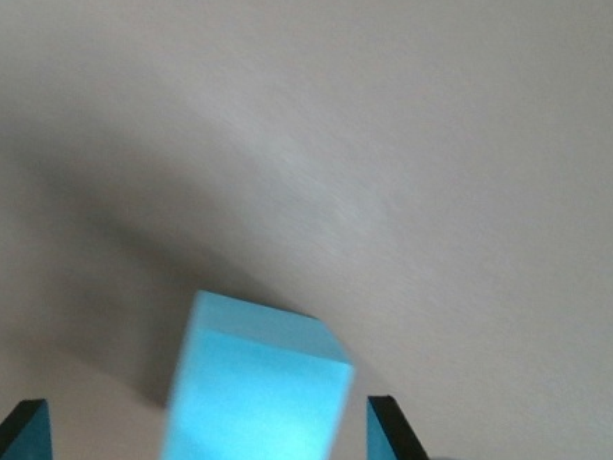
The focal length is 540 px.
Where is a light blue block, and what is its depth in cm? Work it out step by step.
Position in the image: (262, 377)
Endpoints: (173, 384), (338, 424)
Span in pixels = √((338 - 173)² + (424 - 384)²) = 170 px
Physical span ≈ 6.0 cm
Depth = focal length × physical span / span in pixels = 540 × 6.0 / 170 = 19.1 cm
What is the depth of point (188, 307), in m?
0.248
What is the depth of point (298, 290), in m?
0.251
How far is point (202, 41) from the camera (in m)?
0.240
